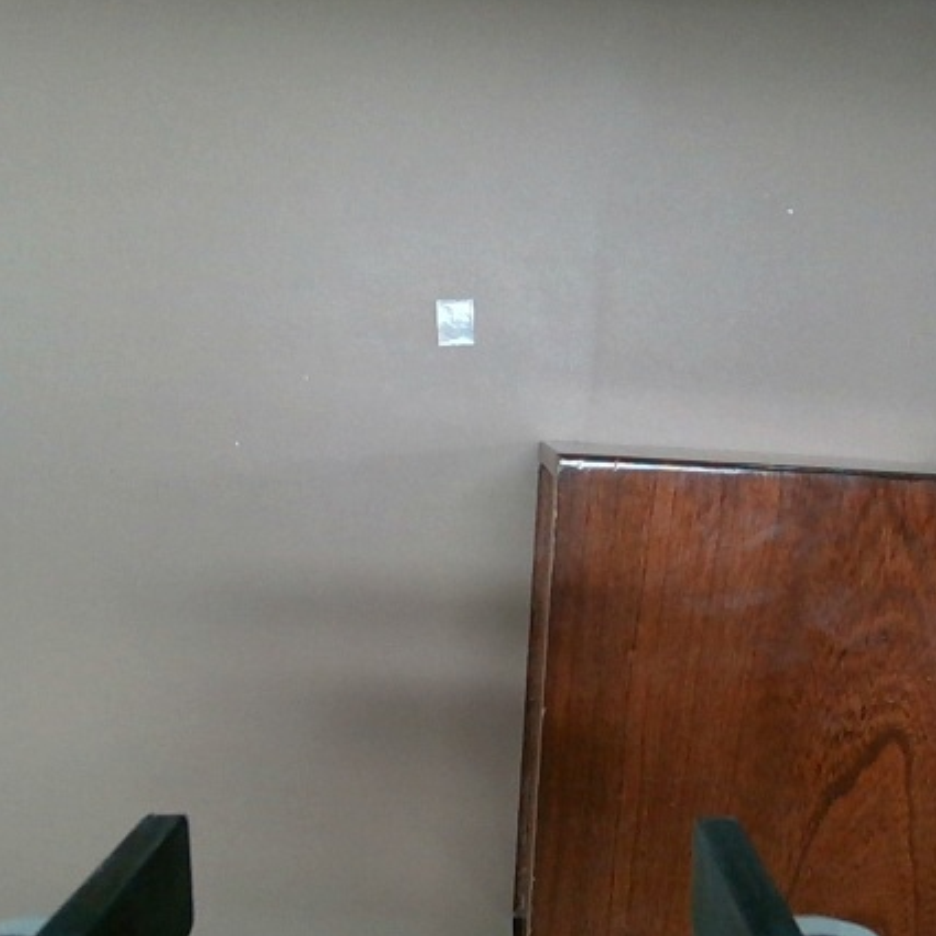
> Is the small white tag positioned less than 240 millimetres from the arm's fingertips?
No.
